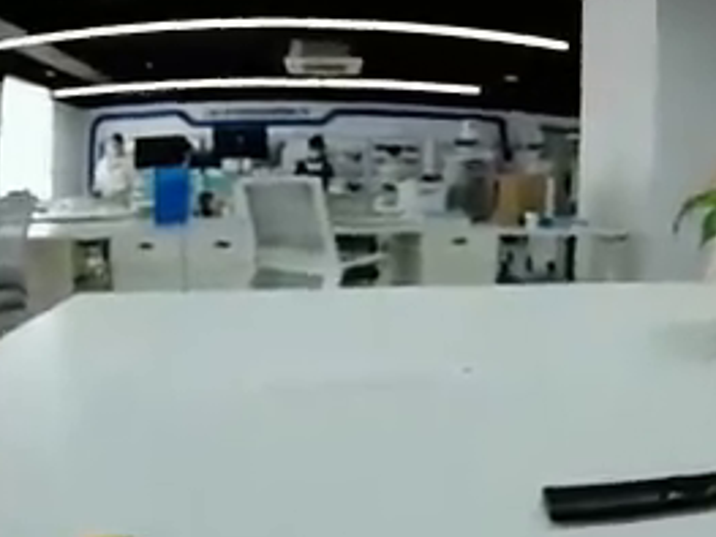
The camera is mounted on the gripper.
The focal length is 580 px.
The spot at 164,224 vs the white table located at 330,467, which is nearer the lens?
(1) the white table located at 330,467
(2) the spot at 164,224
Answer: 1
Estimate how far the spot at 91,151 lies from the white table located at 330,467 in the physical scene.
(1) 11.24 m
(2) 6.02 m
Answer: 2
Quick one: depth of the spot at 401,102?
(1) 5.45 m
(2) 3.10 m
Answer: 1
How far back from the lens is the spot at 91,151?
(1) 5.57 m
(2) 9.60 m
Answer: 1
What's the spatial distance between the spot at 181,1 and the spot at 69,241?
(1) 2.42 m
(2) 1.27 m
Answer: 1
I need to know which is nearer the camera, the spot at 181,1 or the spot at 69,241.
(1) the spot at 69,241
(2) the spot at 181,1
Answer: 1
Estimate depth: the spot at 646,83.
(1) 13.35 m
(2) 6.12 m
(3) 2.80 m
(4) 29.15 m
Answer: 3
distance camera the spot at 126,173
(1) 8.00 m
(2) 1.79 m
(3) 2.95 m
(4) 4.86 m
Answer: 4
